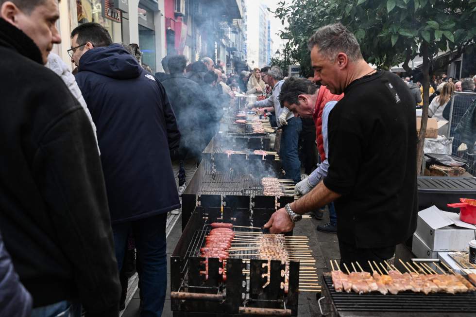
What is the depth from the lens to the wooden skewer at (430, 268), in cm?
297.5
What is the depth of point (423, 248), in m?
4.223
